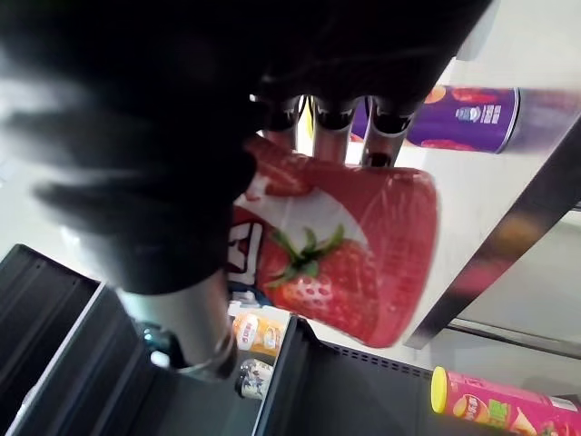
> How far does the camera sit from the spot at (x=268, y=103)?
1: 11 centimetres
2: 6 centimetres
1
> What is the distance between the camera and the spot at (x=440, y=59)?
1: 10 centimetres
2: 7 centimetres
2
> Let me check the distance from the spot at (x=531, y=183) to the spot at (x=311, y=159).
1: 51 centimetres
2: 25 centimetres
2
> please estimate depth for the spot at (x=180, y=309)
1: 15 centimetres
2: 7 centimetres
2
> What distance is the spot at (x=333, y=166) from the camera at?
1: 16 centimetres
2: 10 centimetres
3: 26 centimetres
2
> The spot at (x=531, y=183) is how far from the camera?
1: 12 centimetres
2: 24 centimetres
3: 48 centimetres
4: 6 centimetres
2
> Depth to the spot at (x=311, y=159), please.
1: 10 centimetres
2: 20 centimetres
1
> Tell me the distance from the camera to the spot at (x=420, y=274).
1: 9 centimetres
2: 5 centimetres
1
